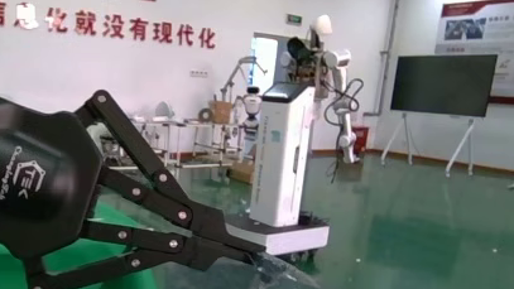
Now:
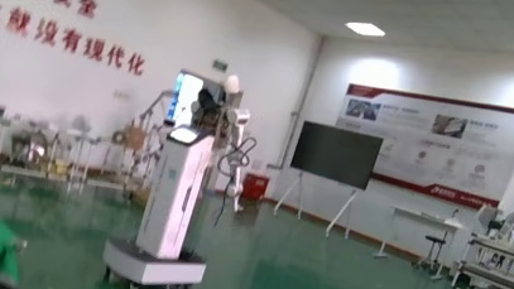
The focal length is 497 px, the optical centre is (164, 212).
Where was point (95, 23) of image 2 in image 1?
[158, 6]
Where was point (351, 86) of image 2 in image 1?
[446, 6]
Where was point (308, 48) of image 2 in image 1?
out of view
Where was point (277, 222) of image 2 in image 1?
[386, 172]
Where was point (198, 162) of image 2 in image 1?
[302, 117]
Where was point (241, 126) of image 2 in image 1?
[343, 69]
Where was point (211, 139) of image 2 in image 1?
[312, 89]
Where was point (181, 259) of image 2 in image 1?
[301, 224]
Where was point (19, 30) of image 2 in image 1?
[87, 31]
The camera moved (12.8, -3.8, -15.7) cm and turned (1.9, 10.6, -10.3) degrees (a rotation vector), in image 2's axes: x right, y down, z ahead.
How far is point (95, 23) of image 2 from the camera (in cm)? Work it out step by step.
Match in image 1: (158, 6)
Lens distortion: small
Corrected for the turn = (158, 6) rotated by (-1.9, -10.6, 10.3) degrees = (102, 17)
Shift in x = 102 - 95 = 7 px, too small to triangulate
Depth: about 688.9 cm
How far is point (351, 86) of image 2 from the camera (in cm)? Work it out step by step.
Match in image 1: (446, 6)
Lens distortion: small
Corrected for the turn = (446, 6) rotated by (-1.9, -10.6, 10.3) degrees = (360, 82)
Shift in x = 360 - 351 = 9 px, too small to triangulate
Depth: about 821.0 cm
